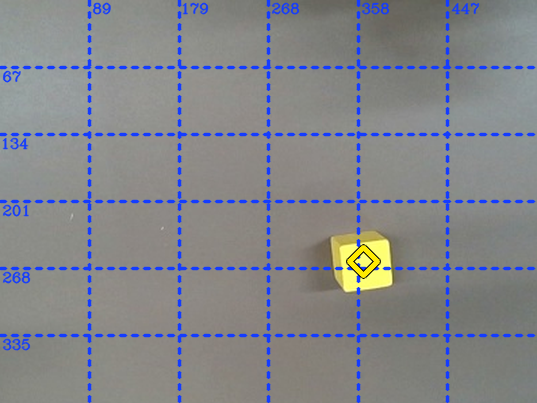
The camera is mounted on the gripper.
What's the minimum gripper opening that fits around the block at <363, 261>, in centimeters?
6.1
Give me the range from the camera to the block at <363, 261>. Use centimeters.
52.4
